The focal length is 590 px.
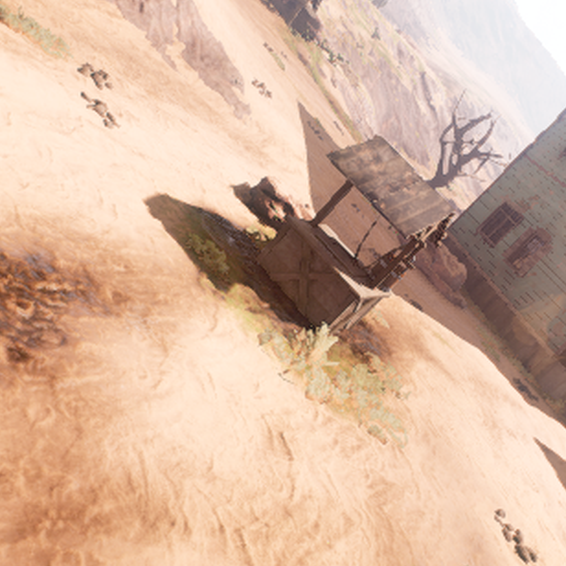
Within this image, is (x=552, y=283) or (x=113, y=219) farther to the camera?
(x=552, y=283)

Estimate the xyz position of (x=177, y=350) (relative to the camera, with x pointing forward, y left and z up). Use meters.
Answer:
(5.29, 0.90, -0.61)

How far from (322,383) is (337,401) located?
0.32m

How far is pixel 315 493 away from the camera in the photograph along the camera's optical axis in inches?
194

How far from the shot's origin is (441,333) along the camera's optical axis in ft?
43.3

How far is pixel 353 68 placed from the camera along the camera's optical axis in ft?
124

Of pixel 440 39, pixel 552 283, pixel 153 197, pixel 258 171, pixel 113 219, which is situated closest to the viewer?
pixel 113 219

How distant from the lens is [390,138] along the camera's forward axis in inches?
1578

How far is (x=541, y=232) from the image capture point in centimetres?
1953

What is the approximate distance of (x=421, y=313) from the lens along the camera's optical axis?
13.4m

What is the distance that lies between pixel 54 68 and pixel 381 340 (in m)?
6.26

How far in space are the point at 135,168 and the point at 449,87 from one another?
60.4m

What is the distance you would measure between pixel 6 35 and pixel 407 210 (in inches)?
226

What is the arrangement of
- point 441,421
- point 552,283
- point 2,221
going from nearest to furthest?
point 2,221
point 441,421
point 552,283

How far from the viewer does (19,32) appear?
28.9 ft

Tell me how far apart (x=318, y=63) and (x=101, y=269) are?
79.8 ft

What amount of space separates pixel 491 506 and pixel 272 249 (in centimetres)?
446

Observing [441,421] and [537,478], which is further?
[537,478]

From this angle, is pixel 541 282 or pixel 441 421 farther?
pixel 541 282

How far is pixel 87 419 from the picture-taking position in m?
3.93

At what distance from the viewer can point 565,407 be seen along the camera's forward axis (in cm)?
1588

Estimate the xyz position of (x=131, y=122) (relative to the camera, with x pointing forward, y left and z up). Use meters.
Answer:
(9.20, 2.20, 2.37)

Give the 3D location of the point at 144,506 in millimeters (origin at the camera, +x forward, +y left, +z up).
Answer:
(3685, 841, -1392)
